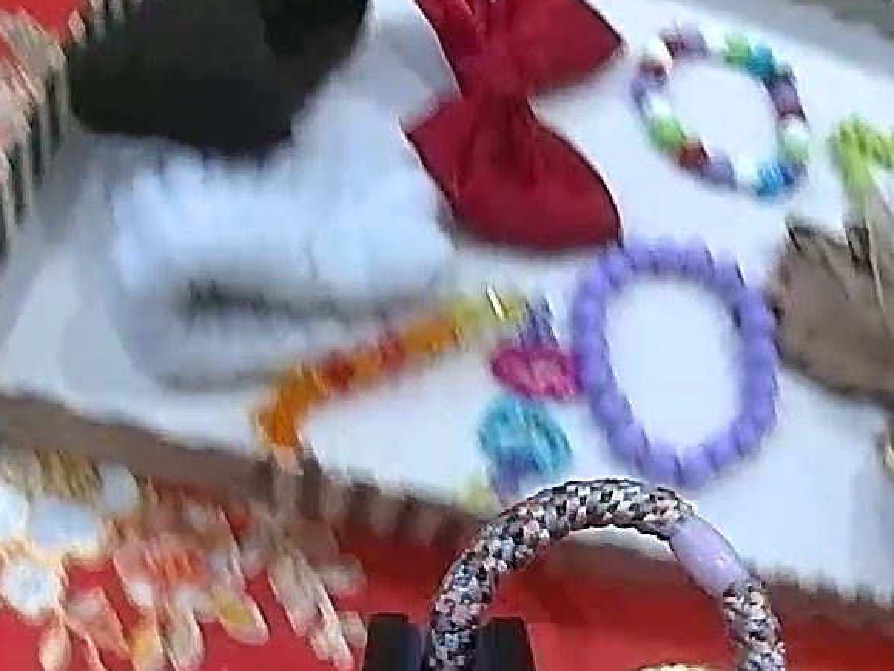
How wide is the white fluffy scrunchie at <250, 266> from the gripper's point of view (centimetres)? ~4.8 centimetres
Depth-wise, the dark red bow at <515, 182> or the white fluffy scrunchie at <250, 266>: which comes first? The white fluffy scrunchie
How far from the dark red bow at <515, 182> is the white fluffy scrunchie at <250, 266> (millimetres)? ~83 millimetres
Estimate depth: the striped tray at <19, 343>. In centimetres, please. ~22.4 centimetres
